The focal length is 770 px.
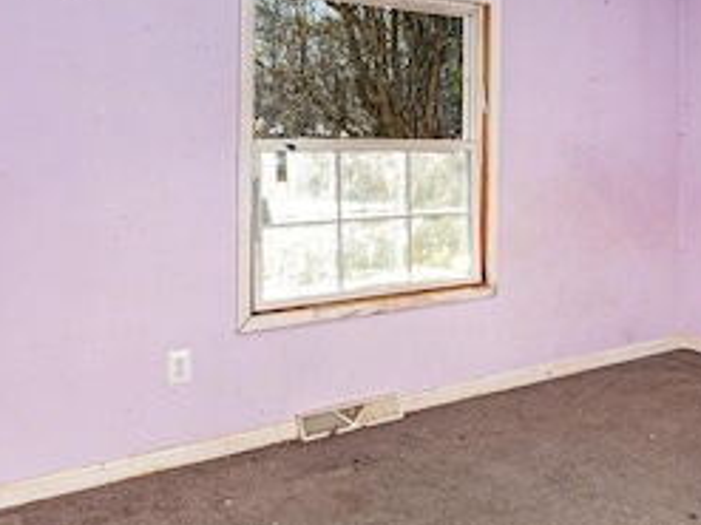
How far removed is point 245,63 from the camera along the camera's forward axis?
318 centimetres

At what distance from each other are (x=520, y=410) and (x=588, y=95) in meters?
1.68

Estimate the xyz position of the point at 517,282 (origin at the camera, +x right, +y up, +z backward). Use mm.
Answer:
(850, -103, -3863)

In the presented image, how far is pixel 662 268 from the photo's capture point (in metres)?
4.29

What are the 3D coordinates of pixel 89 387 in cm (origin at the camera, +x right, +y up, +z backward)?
(-85, -41, -313)

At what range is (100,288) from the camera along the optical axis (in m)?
3.11

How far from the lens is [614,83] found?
13.1ft

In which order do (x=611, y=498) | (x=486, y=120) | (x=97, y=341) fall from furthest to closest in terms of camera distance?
1. (x=486, y=120)
2. (x=97, y=341)
3. (x=611, y=498)

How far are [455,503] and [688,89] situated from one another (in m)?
2.78

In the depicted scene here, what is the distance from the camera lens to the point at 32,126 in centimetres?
294

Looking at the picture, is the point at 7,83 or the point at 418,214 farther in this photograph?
the point at 418,214

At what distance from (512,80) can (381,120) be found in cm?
71

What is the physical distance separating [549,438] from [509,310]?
807 millimetres

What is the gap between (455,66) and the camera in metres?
3.71

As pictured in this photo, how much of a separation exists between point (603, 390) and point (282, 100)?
2033mm

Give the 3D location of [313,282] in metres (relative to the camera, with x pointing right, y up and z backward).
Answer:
(-0.12, -0.07, -3.53)

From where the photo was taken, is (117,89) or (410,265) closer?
(117,89)

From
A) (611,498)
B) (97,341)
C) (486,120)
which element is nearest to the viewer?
(611,498)

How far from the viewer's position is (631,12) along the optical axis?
3.98m

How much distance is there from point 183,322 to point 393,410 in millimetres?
966

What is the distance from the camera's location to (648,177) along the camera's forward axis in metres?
4.18

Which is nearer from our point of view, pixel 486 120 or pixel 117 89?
pixel 117 89

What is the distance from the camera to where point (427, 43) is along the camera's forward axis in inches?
143
